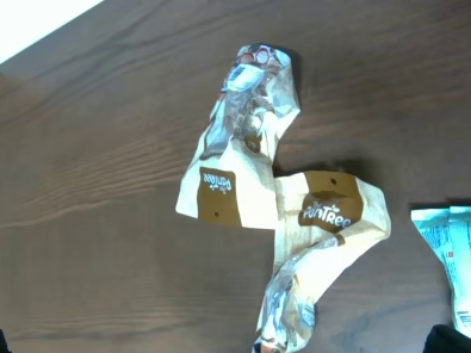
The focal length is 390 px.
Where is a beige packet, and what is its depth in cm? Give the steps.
Location: (227, 196)
Opposite edges: (224, 224), (260, 45)
Apparent span = sqrt((260 - 224)^2 + (224 - 45)^2) = 183 px
Actual span ≈ 22.0 cm
Depth = focal length * actual span / apparent span = 390 * 22.0 / 183 = 46.9 cm
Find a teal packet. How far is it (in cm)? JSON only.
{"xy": [465, 231], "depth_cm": 32.3}
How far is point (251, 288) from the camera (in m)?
0.454
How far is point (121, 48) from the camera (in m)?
0.613
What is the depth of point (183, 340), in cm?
49.0
